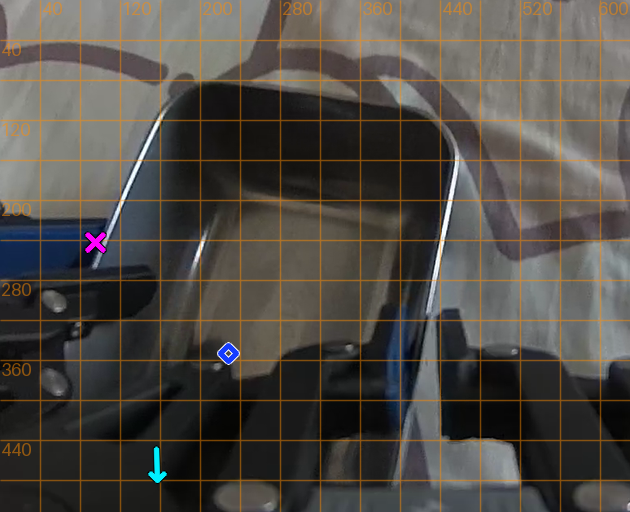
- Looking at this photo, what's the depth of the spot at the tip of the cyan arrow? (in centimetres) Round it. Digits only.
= 6
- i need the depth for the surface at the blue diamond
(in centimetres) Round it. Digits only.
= 21
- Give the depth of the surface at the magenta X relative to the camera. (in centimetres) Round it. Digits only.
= 19
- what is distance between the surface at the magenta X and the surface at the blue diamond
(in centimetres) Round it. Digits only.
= 6
